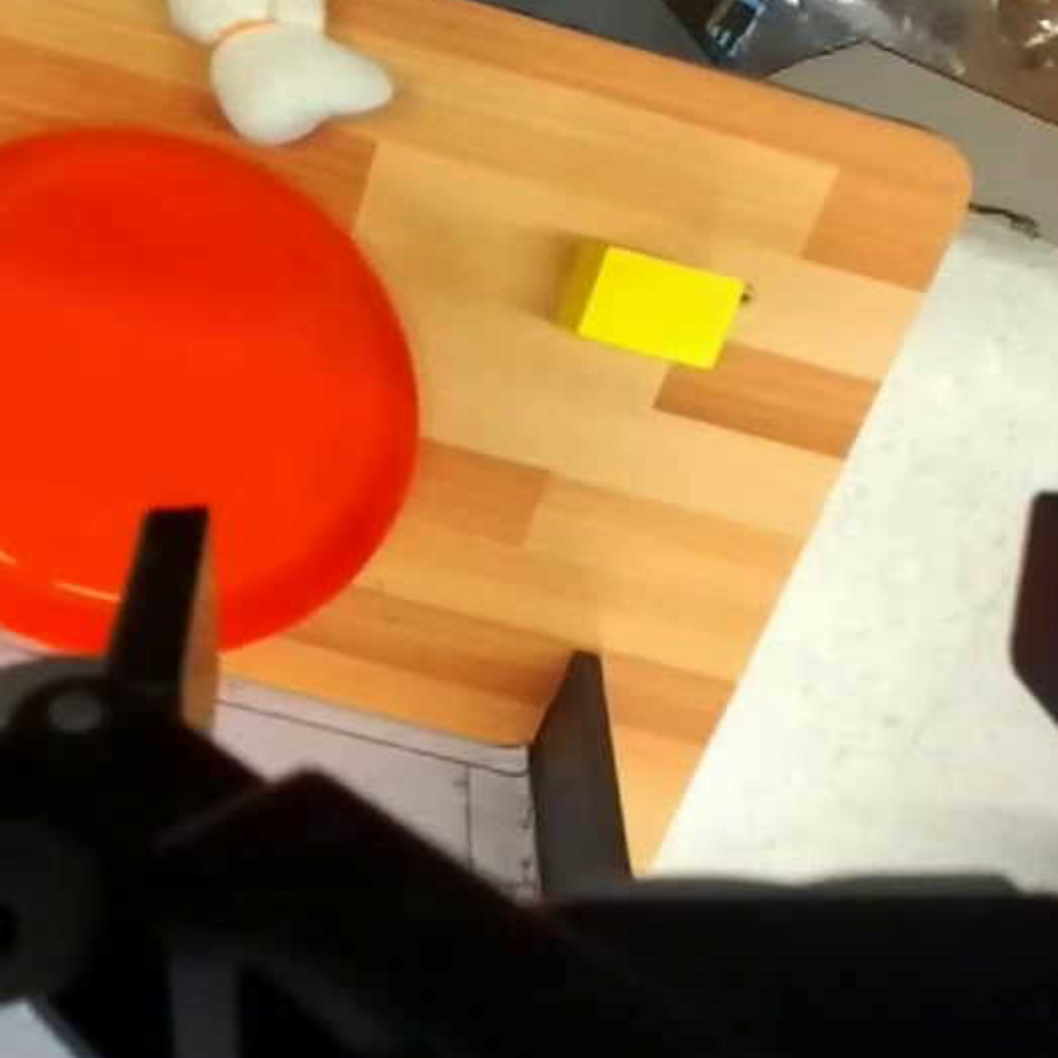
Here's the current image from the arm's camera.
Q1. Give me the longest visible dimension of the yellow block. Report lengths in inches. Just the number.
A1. 2.0

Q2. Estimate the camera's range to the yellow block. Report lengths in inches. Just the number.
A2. 17.3

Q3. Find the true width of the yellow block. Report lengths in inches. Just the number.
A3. 1.2

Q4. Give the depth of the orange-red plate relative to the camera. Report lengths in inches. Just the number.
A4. 18.8

